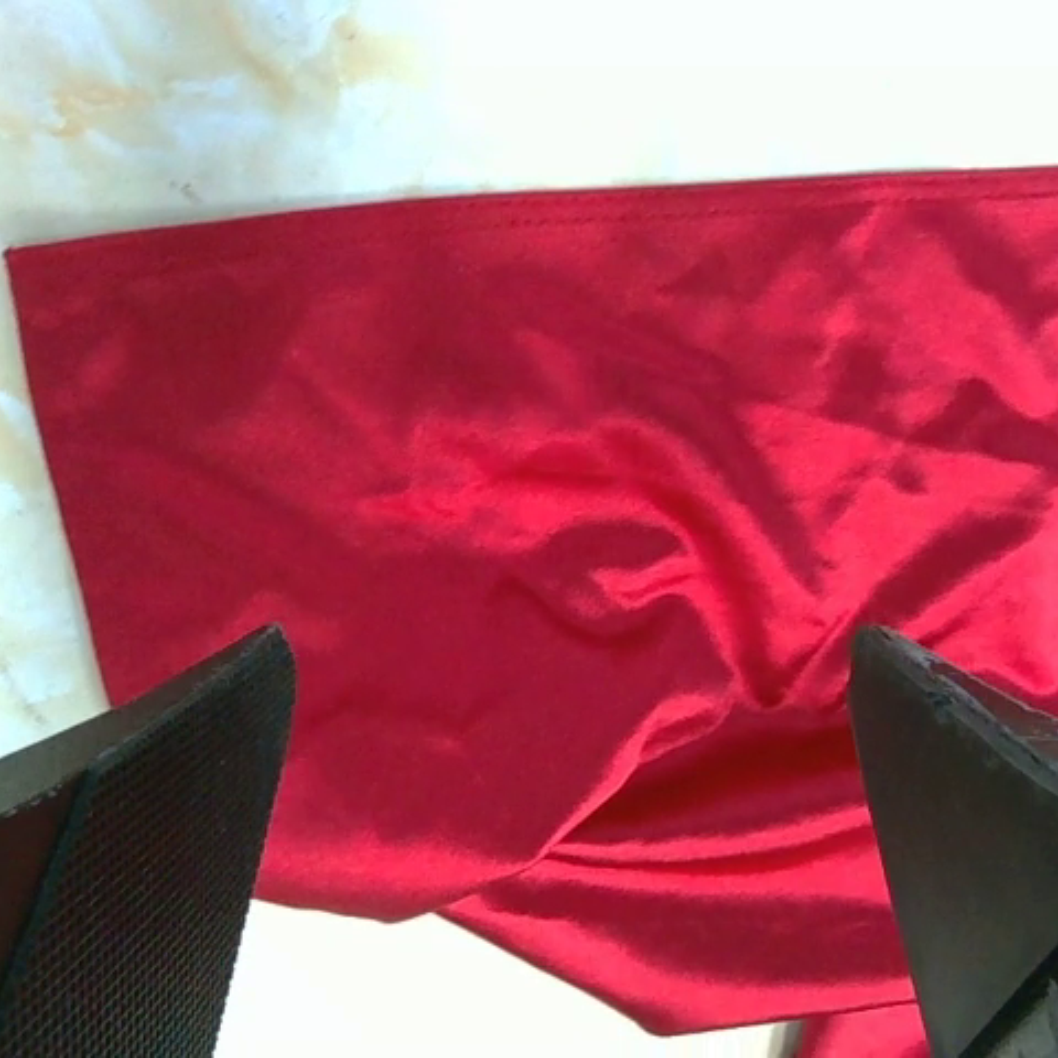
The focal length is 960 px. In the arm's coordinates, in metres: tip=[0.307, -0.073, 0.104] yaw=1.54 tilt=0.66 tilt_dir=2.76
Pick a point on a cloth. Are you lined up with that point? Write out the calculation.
Cloth: pixel (571, 441)
Going straight down, the gripper lands at: (477, 518)
Offset right in the picture ≈ 0.023 m
Offset up in the picture ≈ 0.018 m
Picture right, in the arm's axes = (cos(yaw), sin(yaw)) = (cos(1.54), sin(1.54)) = (0.031, 1.000)
Picture up, in the arm's axes = (-sin(yaw), cos(yaw)) = (-1.000, 0.031)
Move = offset right * picture right + offset up * picture up = 0.023 * (0.031, 1.000) + 0.018 * (-1.000, 0.031) = (-0.017, 0.024) m
Target = tip + move = (0.307, -0.073) + (-0.017, 0.024) = (0.290, -0.049) m
Length of the move = sqrt((-0.017)^2 + 0.024^2) = 0.029 m
Lined up (within 0.02 m)? 0.029 >= 0.02, so no
